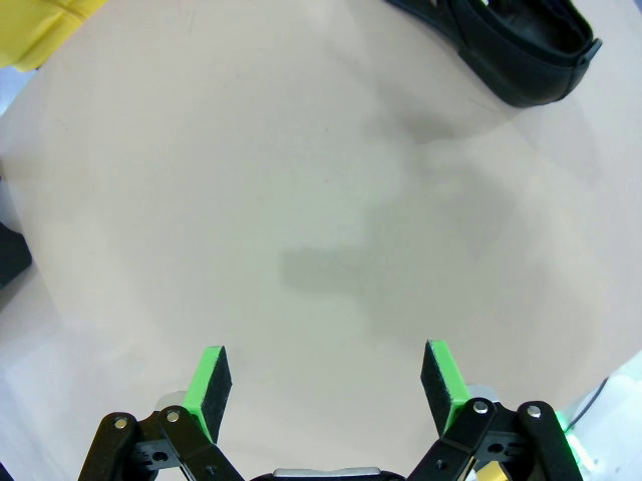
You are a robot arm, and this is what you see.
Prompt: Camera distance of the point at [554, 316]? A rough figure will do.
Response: Around 11 in

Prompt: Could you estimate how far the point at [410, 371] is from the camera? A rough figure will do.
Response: Around 12 in

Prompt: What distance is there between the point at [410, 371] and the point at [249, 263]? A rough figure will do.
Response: Around 7 in

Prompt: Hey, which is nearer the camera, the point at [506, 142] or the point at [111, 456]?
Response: The point at [111, 456]

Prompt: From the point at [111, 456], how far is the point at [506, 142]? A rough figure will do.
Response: Around 12 in

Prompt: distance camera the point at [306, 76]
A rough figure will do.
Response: Around 11 in

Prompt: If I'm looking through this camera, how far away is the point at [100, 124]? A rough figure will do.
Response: Around 12 in

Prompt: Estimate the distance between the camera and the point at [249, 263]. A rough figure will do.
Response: Around 12 in

